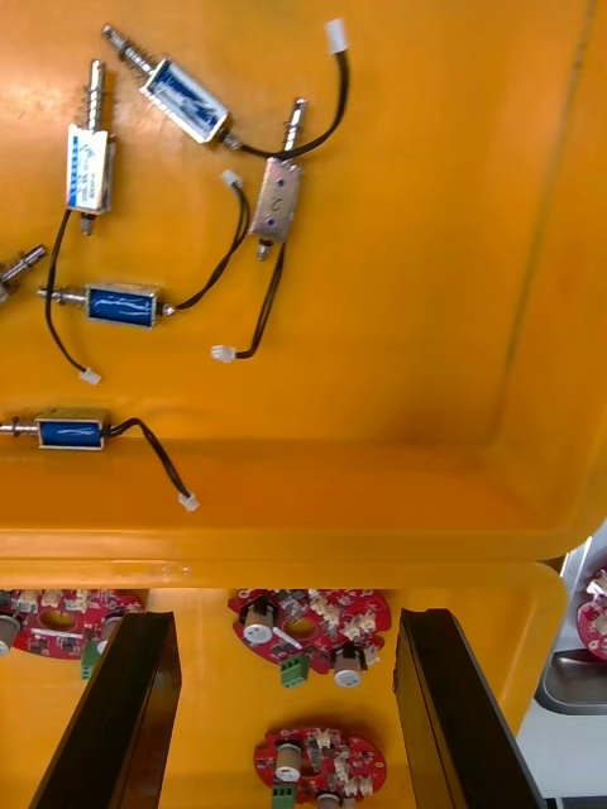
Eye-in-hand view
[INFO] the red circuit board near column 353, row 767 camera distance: 33 cm.
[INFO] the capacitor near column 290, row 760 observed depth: 32 cm.
